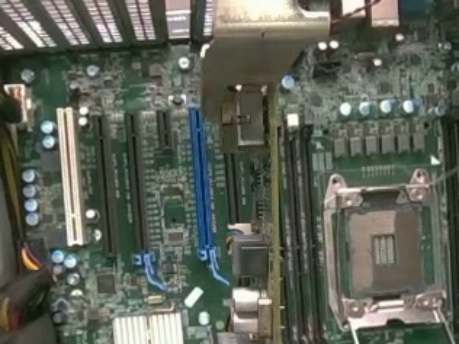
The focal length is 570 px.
distance the CPU socket @ column 384, row 270 and the motherboard @ column 145, row 215 -> My estimate is 15.9cm.
Judging by the image, how wide do you think the CPU socket @ column 384, row 270 is? -> Maybe 7.4cm.
